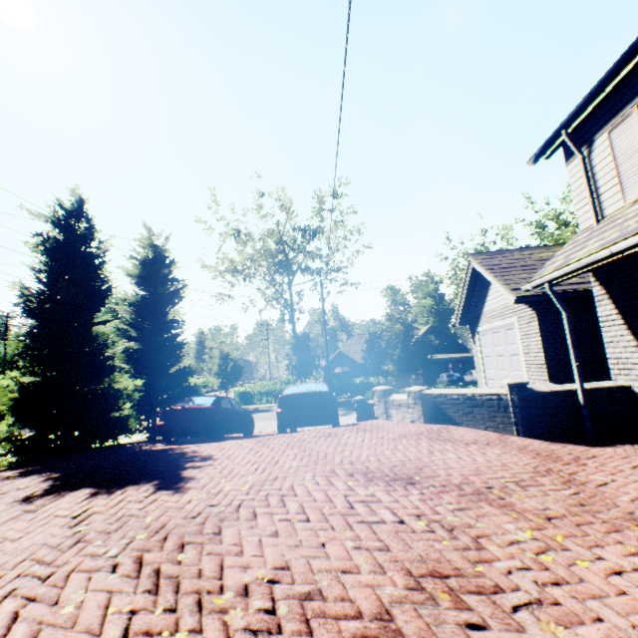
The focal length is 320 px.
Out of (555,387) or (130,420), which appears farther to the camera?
(130,420)

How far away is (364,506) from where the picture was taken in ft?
12.6

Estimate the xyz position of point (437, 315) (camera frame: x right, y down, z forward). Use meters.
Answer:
(28.63, -0.85, 77.31)

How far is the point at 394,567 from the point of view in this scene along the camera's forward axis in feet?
8.97

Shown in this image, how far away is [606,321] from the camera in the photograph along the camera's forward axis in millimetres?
7035

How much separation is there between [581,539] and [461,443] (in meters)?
3.19

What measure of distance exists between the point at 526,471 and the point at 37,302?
51.3 feet

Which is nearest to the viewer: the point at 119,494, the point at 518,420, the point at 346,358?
the point at 119,494

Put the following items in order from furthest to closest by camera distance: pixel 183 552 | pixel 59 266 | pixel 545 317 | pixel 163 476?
1. pixel 59 266
2. pixel 545 317
3. pixel 163 476
4. pixel 183 552

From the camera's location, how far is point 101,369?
40.9 ft

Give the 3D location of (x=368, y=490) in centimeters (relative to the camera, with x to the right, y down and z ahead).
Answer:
(66, 229, 425)

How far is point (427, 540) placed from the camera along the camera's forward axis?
3092 millimetres

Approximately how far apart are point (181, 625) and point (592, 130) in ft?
34.2

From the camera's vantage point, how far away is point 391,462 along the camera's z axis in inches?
210

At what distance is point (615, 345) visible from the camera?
6863 mm

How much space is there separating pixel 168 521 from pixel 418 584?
2.85m

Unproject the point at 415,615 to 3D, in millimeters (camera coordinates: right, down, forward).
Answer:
(673, 2075, 2232)

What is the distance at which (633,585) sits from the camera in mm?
2438

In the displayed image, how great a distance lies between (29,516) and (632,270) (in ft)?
35.8

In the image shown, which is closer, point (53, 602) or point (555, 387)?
point (53, 602)

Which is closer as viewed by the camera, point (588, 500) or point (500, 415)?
point (588, 500)

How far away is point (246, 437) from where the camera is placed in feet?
34.5

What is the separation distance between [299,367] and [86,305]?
20.2 m
